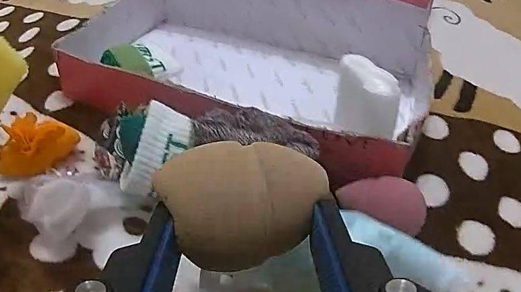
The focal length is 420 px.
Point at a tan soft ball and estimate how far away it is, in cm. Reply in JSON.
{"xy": [242, 206], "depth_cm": 11.0}
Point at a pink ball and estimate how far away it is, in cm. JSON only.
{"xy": [383, 206], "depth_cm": 21.8}
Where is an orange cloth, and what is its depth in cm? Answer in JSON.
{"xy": [40, 145], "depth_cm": 24.7}
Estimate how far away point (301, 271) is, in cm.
17.0
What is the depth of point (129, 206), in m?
0.239
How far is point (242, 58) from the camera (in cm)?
38.9
